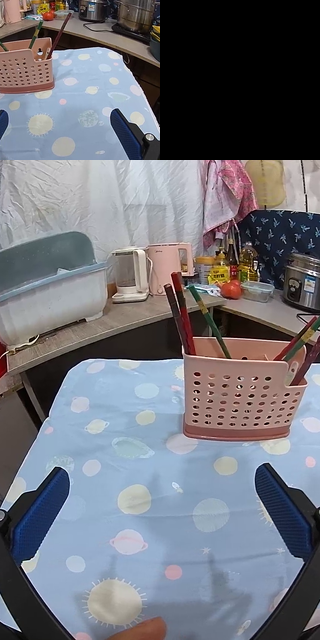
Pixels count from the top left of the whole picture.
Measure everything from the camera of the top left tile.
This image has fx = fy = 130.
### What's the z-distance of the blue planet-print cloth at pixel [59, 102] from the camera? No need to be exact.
The blue planet-print cloth at pixel [59, 102] sits about 34 cm away.

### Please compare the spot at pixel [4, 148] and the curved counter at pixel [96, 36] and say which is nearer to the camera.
It's the spot at pixel [4, 148].

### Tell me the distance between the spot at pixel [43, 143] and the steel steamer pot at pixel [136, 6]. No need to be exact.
My estimate is 81 cm.

